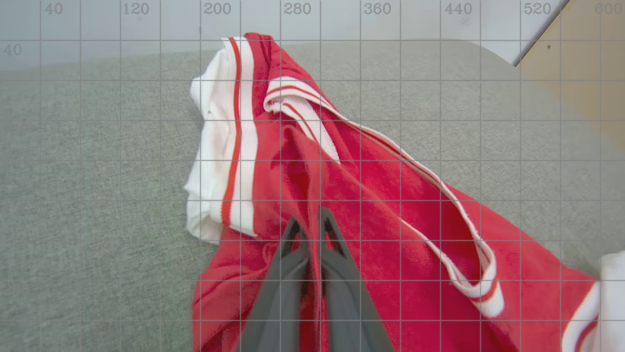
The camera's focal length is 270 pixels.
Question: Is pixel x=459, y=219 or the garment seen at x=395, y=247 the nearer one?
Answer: The garment seen at x=395, y=247

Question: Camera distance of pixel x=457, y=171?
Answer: About 8.1 in

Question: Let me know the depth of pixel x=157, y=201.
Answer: About 5.7 in

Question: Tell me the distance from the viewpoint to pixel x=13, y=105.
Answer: About 6.9 in

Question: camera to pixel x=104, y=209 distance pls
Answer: About 5.4 in

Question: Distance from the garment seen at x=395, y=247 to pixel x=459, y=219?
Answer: About 2.1 in

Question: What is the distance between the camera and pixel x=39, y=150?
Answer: About 6.0 in

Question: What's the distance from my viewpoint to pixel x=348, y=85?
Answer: About 10.2 in

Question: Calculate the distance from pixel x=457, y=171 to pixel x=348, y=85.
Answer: About 4.8 in

